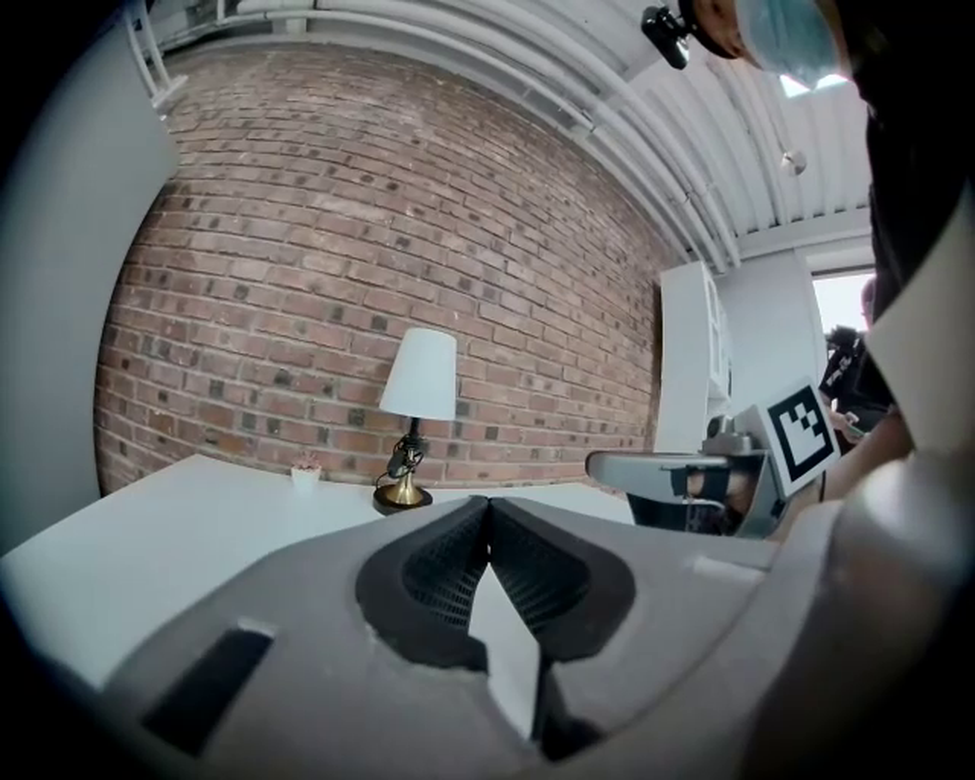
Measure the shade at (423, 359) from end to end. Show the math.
Physical span ≈ 16.7 cm
Edge pixels: (416, 416), (427, 329)
Span in the image = √((427 - 416)² + (416 - 329)²) = 88 px
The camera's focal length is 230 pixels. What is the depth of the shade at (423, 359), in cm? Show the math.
Distance = focal length × physical span / span in the image = 230 × 16.7 / 88 = 43.6 cm
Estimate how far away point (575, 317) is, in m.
0.836
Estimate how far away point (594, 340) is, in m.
0.890
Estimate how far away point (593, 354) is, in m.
0.886
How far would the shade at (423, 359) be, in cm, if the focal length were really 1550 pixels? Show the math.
Distance = focal length × physical span / span in the image = 1550 × 16.7 / 88 = 294.1 cm
